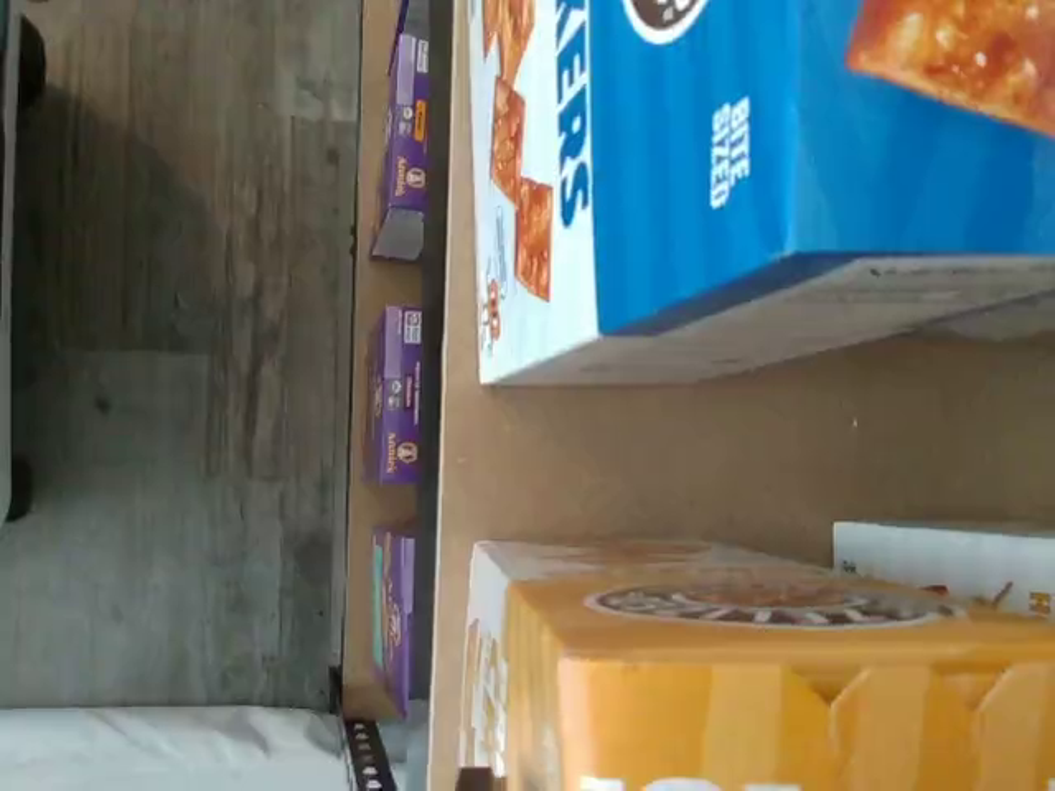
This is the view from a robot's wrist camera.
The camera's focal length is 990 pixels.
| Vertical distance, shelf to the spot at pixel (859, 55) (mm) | 215 |
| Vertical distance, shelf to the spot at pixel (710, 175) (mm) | 188 |
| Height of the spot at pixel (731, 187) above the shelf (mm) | 195 |
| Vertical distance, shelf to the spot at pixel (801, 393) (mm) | 0 |
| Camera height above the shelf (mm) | 316 |
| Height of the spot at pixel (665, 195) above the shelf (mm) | 171 |
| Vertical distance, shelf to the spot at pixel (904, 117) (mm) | 216 |
